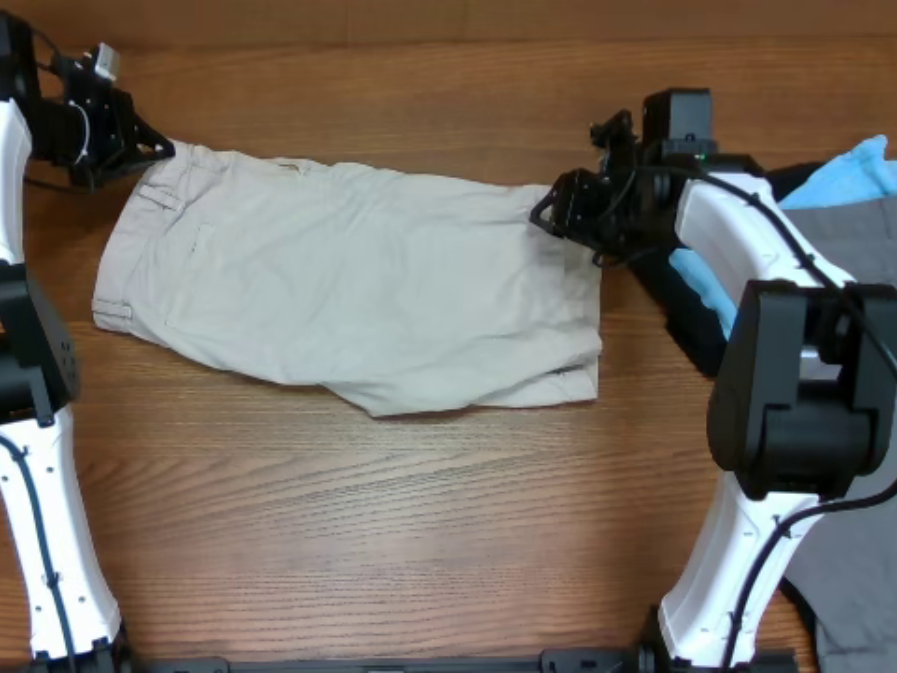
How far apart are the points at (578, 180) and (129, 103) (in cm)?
45.8
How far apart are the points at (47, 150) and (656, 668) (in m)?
0.710
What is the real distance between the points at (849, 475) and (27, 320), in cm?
55.8
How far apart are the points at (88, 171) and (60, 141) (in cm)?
6.2
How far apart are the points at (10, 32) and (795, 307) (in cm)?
69.1
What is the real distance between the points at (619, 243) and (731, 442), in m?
0.374
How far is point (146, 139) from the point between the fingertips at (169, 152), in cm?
3.2
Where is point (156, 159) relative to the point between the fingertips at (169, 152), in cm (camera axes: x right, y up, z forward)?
-0.8, -1.5, -3.1
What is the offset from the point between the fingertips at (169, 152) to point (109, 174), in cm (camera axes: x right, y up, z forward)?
-4.9, -3.6, -6.2
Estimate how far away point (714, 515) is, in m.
0.616
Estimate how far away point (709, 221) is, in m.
0.651
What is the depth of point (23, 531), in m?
0.656
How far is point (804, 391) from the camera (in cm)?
53.8
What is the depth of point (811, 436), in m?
0.526
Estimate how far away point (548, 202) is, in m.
0.922
